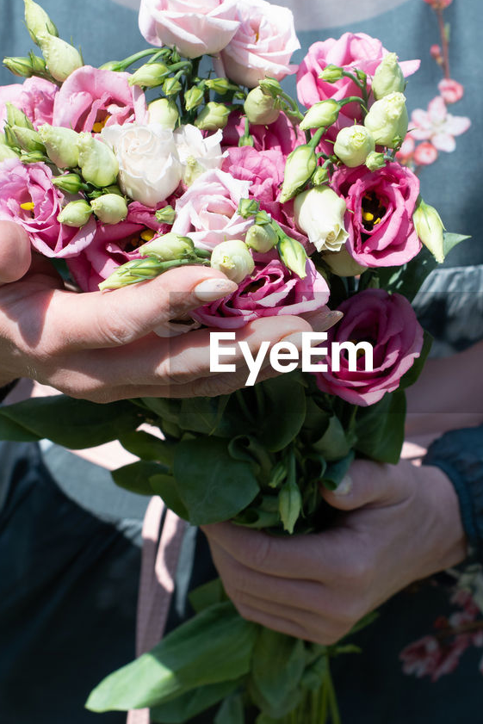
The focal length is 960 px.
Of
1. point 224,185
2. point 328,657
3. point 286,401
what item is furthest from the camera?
point 328,657

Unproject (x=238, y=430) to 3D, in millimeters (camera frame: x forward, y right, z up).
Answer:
(781, -2, -56)

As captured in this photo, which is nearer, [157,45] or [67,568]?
[157,45]

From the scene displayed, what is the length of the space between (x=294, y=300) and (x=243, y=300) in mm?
41

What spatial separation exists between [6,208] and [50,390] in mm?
447

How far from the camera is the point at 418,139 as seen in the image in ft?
3.18

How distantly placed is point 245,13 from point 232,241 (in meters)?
0.19

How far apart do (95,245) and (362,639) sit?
650mm

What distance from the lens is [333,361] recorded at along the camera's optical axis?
0.69 meters

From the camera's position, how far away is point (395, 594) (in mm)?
1093

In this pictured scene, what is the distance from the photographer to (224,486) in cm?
77

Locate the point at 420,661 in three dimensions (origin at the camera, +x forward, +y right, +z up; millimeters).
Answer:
(1114, 208, -348)

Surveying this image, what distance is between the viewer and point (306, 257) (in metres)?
0.61

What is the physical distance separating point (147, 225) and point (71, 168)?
2.4 inches

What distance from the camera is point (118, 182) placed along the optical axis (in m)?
0.63

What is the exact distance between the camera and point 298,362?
0.67 m

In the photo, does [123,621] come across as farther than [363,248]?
Yes

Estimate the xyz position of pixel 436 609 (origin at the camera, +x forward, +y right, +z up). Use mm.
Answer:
(1108, 226, -287)

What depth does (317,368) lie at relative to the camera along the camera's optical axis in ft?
2.28

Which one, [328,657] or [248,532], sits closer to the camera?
[248,532]

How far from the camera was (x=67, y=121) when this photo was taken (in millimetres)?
634

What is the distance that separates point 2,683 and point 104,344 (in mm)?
639

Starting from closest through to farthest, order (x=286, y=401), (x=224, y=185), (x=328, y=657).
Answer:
(x=224, y=185) < (x=286, y=401) < (x=328, y=657)
